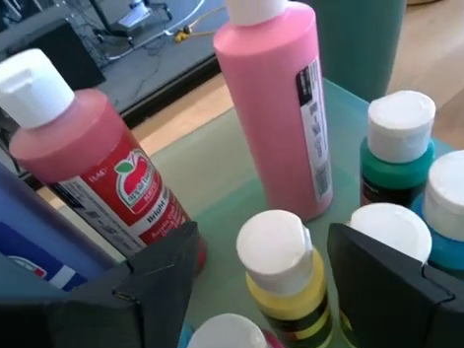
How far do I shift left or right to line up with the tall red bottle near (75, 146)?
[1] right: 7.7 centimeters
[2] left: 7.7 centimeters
2
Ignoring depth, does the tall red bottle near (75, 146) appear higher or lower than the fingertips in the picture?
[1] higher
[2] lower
1
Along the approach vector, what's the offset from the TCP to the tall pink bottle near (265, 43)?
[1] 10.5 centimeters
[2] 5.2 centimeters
2
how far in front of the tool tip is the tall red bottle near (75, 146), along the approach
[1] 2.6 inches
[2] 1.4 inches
2
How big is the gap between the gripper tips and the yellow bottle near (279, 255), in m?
0.009 meters
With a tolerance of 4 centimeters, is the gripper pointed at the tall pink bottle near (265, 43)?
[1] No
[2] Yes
1
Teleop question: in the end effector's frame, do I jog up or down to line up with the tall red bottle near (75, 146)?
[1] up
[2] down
1
